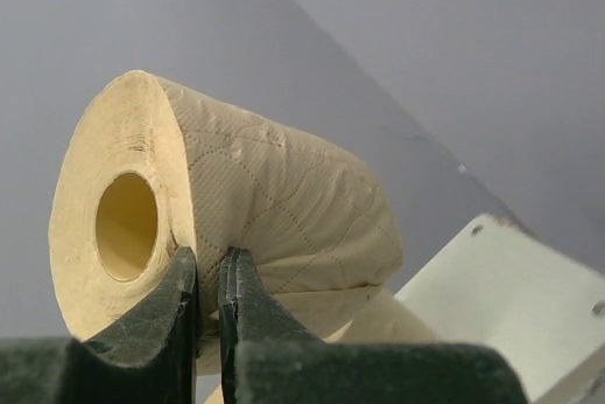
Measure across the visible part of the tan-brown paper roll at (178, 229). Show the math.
Real size ≈ 13.8 cm
Edge pixels: (58, 184), (365, 301)
Size in the image = √((365 - 58)² + (301 - 184)²) = 329 px
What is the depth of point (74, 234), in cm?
18.9
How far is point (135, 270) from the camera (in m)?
0.173
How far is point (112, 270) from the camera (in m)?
0.174
